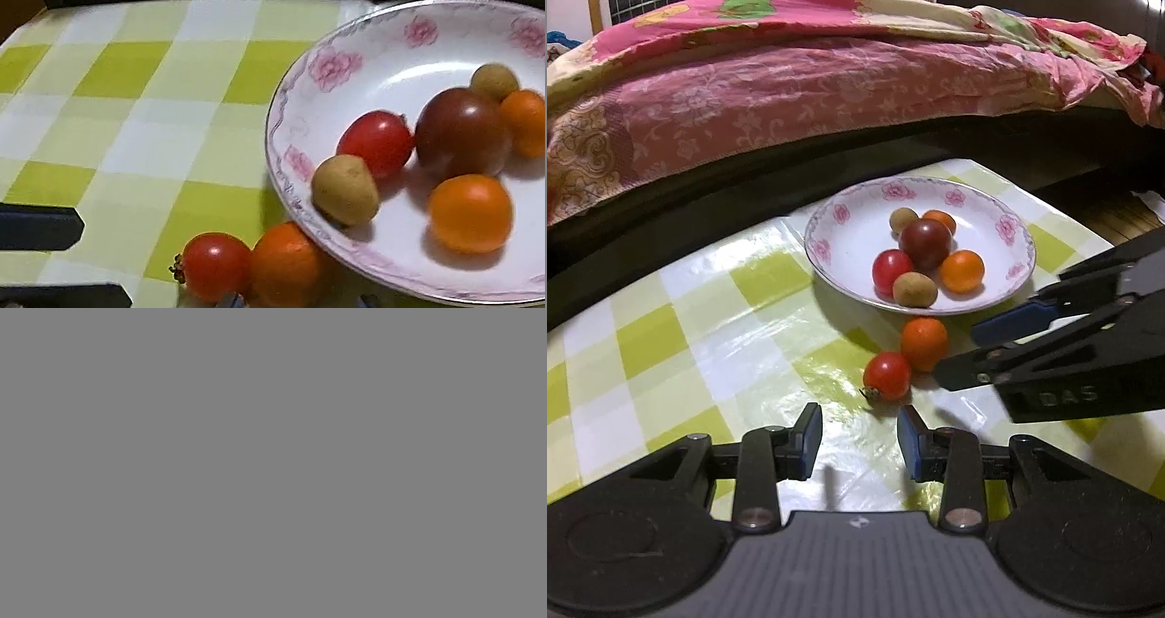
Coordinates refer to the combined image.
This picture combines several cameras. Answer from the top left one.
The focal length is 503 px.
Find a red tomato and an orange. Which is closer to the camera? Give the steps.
Red tomato: pixel (376, 144), depth: about 20.9 cm
Orange: pixel (289, 264), depth: about 17.9 cm
Depths: 17.9 < 20.9
Answer: orange
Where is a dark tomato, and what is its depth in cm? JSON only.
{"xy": [464, 132], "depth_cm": 19.1}
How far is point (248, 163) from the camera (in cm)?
25.3
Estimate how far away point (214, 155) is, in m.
0.26
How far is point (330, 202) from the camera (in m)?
0.19
